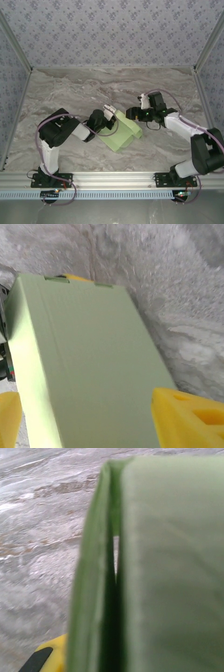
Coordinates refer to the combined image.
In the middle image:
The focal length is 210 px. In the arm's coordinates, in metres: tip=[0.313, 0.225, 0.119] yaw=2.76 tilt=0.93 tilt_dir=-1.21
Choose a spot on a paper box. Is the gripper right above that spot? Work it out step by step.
Paper box: pixel (87, 351)
Spot straight below the gripper: (120, 391)
Offset right in the picture ~ -0.015 m
Offset up in the picture ~ 0.022 m
Picture right, in the arm's axes = (cos(yaw), sin(yaw)) = (cos(2.76), sin(2.76)) = (-0.928, 0.372)
Picture up, in the arm's axes = (-sin(yaw), cos(yaw)) = (-0.372, -0.928)
Move = offset right * picture right + offset up * picture up = -0.015 * (-0.928, 0.372) + 0.022 * (-0.372, -0.928) = (0.006, -0.026) m
New position = tip + move = (0.313, 0.225) + (0.006, -0.026) = (0.319, 0.199) m
Length of the move = sqrt(0.006**2 + (-0.026)**2) = 0.027 m
Lined up (within 0.02 m)? 0.027 >= 0.02, so no
